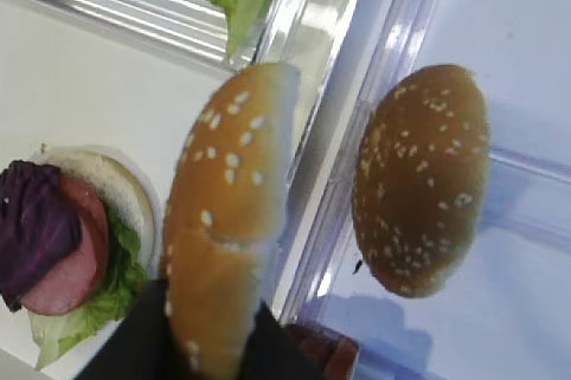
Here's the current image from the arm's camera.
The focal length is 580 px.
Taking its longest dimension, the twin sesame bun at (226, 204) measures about five centimetres.
